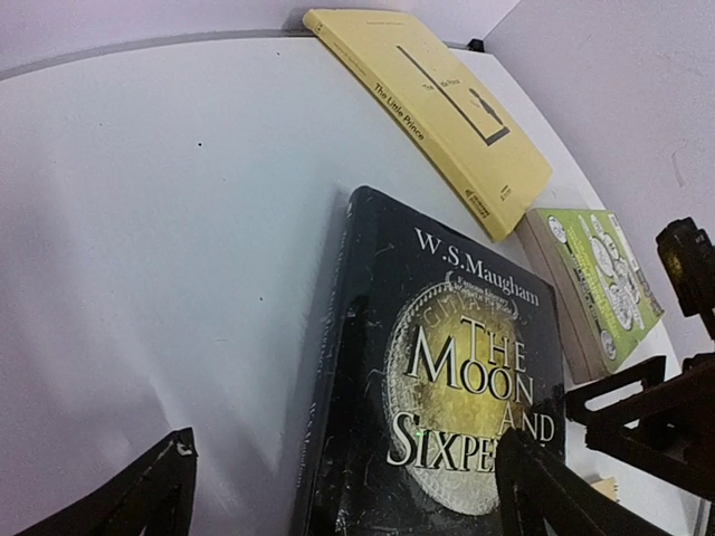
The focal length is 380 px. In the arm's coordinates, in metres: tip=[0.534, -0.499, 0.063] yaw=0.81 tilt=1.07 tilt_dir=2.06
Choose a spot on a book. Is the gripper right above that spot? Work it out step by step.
Book: at (442, 354)
Where the gripper would land: (297, 458)
Error right in the image: about 0.061 m
Error up in the image: about 0.045 m
Image right, in the arm's axes = (cos(yaw), sin(yaw)) = (cos(0.81), sin(0.81)) = (0.689, 0.724)
Image up, in the arm's axes = (-sin(yaw), cos(yaw)) = (-0.724, 0.689)
Move = error right * image right + error up * image up = 0.061 * (0.689, 0.724) + 0.045 * (-0.724, 0.689) = (0.009, 0.075) m
New position = tip + move = (0.534, -0.499) + (0.009, 0.075) = (0.543, -0.424) m
Length of the move = sqrt(0.009^2 + 0.075^2) = 0.076 m
Lined up (within 0.02 m)? 0.076 >= 0.02, so no
